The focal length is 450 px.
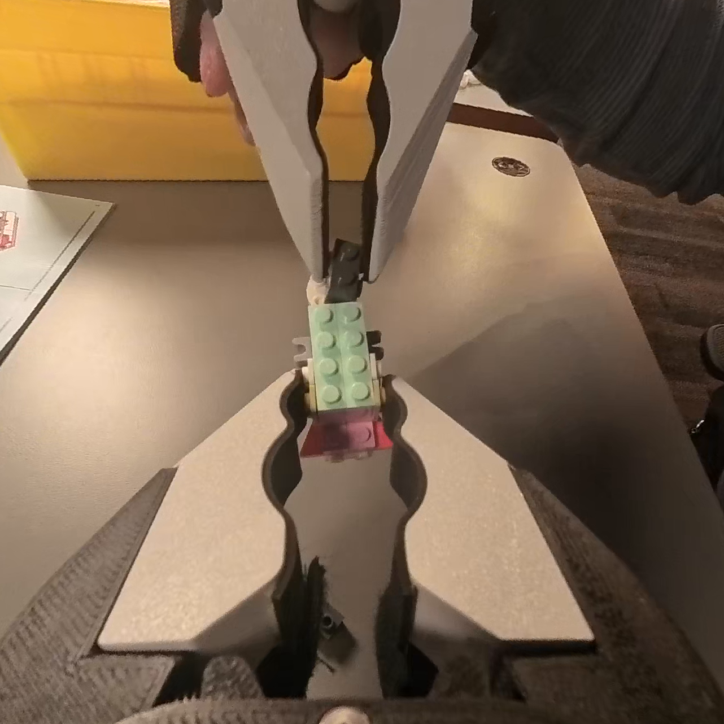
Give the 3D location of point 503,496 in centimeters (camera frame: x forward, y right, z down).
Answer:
(8.6, 2.8, 2.7)

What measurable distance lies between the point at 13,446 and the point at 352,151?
29.6 centimetres

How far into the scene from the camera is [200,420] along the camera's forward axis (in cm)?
21.0

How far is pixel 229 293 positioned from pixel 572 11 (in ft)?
0.702

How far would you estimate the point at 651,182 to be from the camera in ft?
0.987

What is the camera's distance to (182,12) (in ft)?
0.467

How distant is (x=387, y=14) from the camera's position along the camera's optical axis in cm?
13.3

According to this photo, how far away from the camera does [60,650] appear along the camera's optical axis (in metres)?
0.056

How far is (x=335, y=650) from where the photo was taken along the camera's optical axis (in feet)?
0.490

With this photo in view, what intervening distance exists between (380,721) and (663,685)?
3.8 cm

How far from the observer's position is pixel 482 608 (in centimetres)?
6.4

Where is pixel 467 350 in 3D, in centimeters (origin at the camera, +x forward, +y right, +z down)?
(27.0, 6.1, -0.4)

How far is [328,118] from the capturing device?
34.4cm

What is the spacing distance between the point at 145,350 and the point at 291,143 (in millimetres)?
154

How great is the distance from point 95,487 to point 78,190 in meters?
0.236

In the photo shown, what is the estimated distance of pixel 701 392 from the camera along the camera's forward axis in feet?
4.217

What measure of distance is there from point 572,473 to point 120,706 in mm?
216

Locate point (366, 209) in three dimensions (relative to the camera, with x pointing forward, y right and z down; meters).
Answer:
(0.128, 0.001, -0.039)
